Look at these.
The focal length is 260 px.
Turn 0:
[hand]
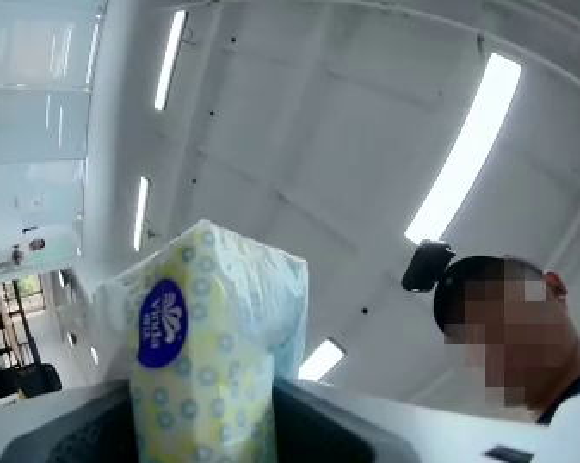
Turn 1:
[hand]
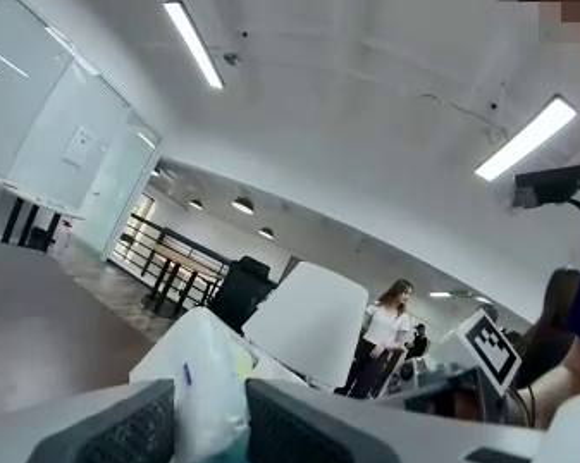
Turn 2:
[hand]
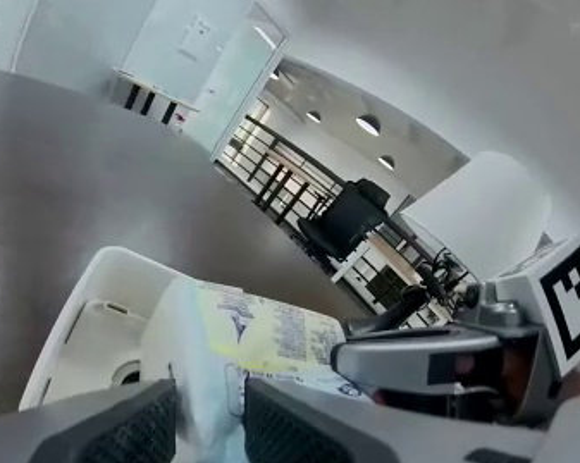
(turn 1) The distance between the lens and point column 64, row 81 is 192 centimetres.
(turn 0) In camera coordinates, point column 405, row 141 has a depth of 241 centimetres.
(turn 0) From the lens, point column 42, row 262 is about 316 centimetres away.
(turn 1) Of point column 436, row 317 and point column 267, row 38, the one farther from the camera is point column 436, row 317.
